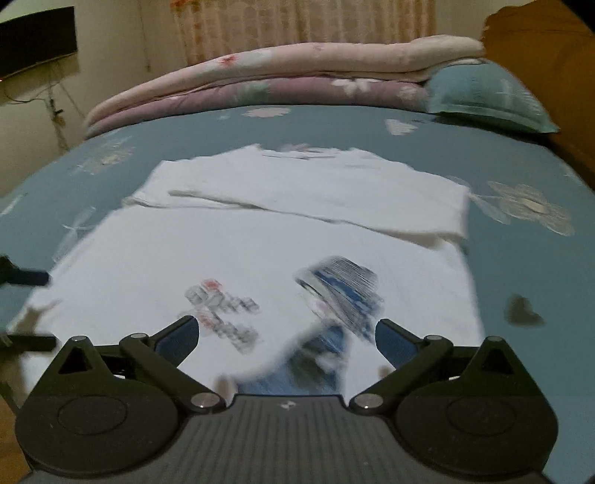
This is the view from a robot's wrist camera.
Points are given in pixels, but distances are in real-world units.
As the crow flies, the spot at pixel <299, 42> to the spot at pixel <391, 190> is 2306 mm.
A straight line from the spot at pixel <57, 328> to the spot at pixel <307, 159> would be 417 mm long.
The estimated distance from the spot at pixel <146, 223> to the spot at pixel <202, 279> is 152 mm.
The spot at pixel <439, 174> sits 374 mm from the camera.
